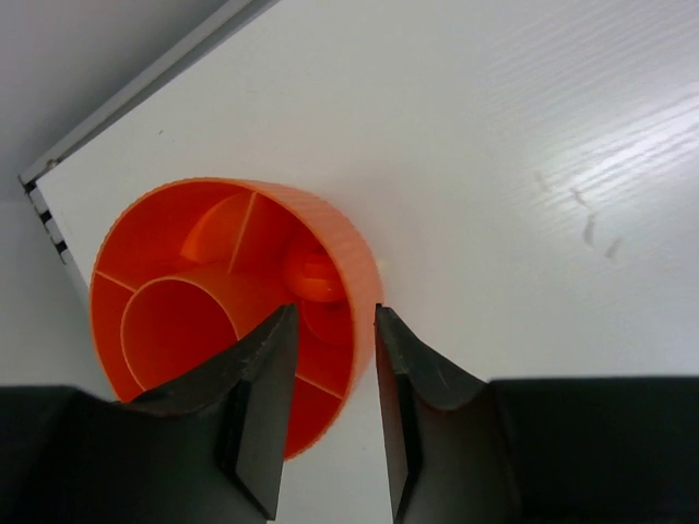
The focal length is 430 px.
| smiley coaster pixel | no smiley coaster in this image |
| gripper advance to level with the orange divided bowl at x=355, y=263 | 5.5cm |
